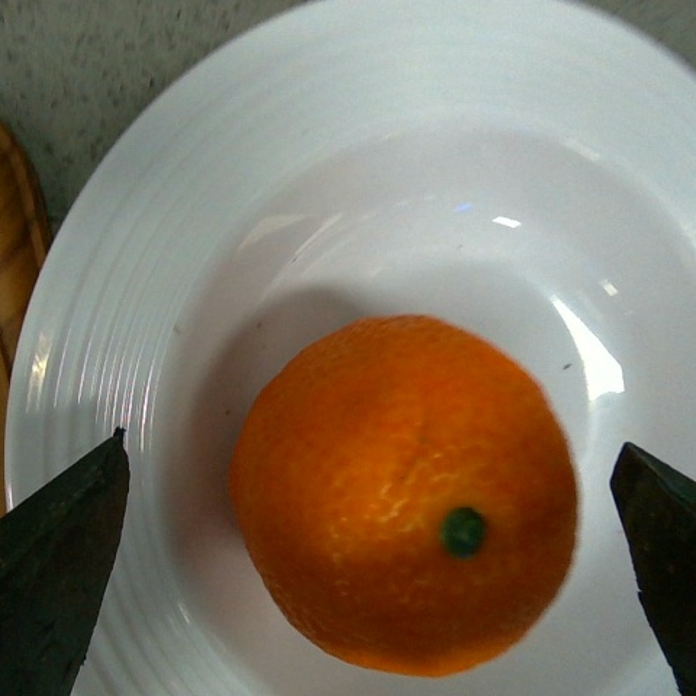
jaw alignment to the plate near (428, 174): 2.0 cm right and 3.3 cm up
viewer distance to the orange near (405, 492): 9.2 cm
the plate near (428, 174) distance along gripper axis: 7.3 cm
